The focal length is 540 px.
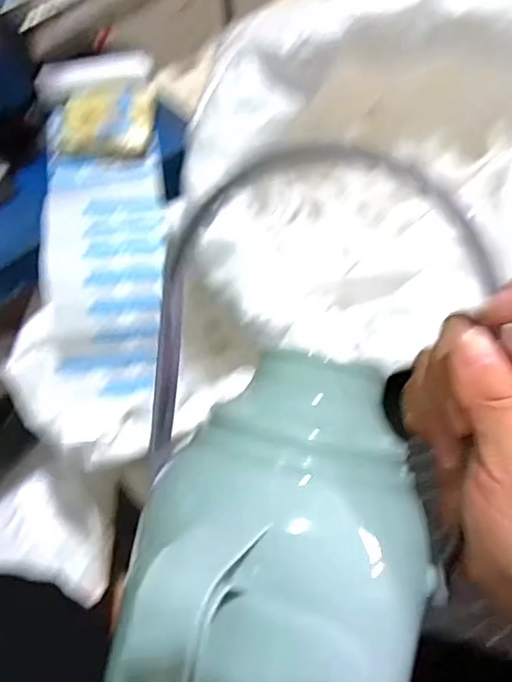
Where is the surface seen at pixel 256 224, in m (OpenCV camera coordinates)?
(0.000, -0.108, 0.502)

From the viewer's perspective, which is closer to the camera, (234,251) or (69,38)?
(234,251)

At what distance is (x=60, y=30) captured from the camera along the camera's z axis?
0.602 metres

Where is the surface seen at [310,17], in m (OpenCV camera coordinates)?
(0.047, -0.278, 0.466)

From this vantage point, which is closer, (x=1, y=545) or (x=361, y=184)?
(x=361, y=184)

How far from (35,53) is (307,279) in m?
0.393

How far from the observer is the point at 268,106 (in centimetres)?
48.3

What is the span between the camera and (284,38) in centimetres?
46.4

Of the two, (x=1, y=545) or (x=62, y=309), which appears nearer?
(x=62, y=309)

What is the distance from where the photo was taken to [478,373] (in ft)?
0.691

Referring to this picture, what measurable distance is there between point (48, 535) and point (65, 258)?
1.756 ft

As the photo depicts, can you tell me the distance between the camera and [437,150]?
545 millimetres

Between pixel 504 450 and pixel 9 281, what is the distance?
51.8 centimetres

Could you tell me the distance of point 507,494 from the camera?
0.201 metres

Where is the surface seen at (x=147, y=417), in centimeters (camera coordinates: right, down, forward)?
(-10.8, 7.6, 53.4)

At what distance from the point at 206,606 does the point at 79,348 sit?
37.5cm

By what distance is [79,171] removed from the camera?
0.573 metres

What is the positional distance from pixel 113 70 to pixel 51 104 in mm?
81

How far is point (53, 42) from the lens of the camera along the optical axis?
1.980ft

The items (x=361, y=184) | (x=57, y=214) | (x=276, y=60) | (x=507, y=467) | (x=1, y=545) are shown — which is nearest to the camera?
(x=507, y=467)

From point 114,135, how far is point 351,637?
0.513m

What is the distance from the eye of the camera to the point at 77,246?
1.657ft

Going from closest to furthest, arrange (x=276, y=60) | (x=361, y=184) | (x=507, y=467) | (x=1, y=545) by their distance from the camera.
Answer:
(x=507, y=467), (x=276, y=60), (x=361, y=184), (x=1, y=545)
